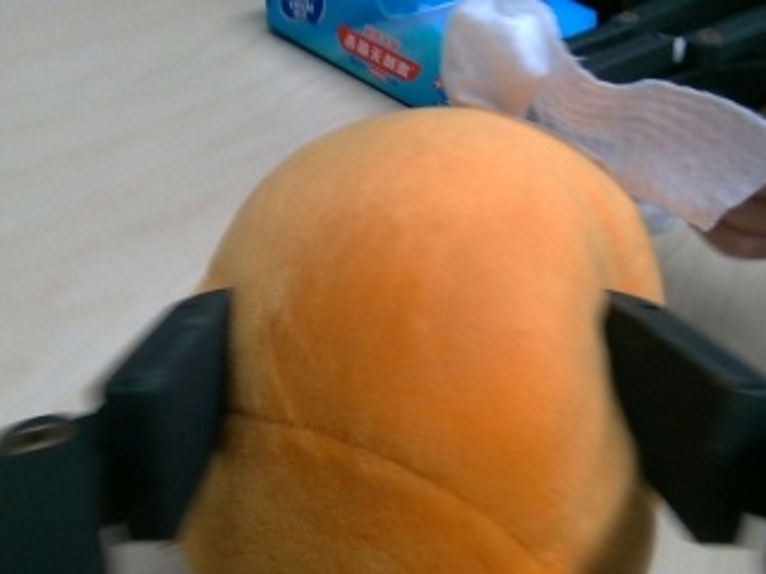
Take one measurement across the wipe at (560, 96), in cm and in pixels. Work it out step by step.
Physical span: about 7.3 cm
Edge pixels: (447, 38), (751, 195)
Span in pixels = sqrt((751 - 447)^2 + (195 - 38)^2) = 342 px
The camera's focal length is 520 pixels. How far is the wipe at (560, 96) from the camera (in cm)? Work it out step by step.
Distance = focal length * physical span / span in pixels = 520 * 7.3 / 342 = 11.1 cm
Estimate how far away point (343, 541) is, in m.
0.074
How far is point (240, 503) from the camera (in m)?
0.081
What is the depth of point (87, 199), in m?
0.220
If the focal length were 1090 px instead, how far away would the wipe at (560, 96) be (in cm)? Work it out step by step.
Distance = focal length * physical span / span in pixels = 1090 * 7.3 / 342 = 23.3 cm
